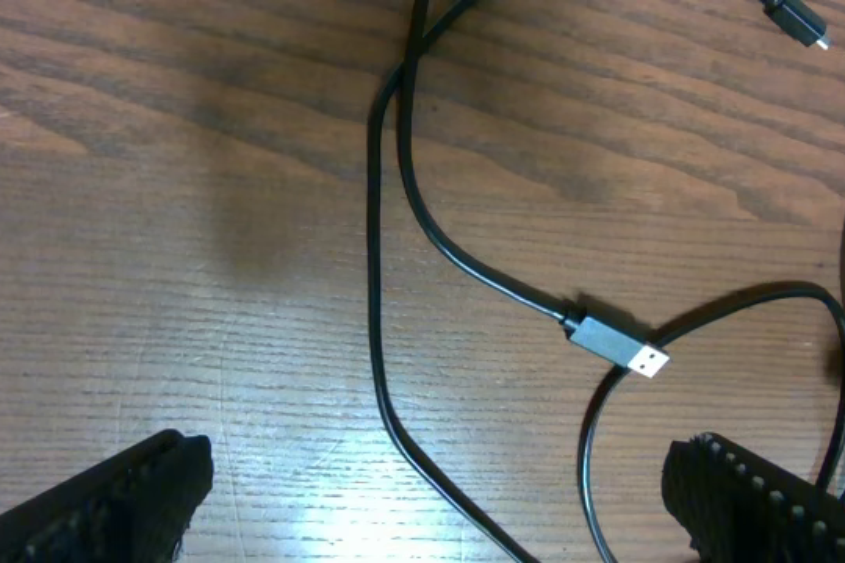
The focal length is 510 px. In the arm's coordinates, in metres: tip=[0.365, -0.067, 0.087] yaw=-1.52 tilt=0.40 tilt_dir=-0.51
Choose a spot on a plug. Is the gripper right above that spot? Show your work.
Plug: at (623, 347)
Going straight down, the gripper lands at: (380, 344)
Error right in the image ≈ 0.093 m
Error up in the image ≈ -0.003 m
Image right, in the arm's axes = (cos(yaw), sin(yaw)) = (cos(-1.52), sin(-1.52)) = (0.051, -0.999)
Image up, in the arm's axes = (-sin(yaw), cos(yaw)) = (0.999, 0.051)
Move = error right · image right + error up · image up = 0.093 · (0.051, -0.999) + (-0.003) · (0.999, 0.051) = (0.002, -0.093) m
New position = tip + move = (0.365, -0.067) + (0.002, -0.093) = (0.367, -0.160) m
Length of the move = √(0.002² + (-0.093)²) = 0.093 m
Lined up (within 0.02 m)? 0.093 ≥ 0.02, so no
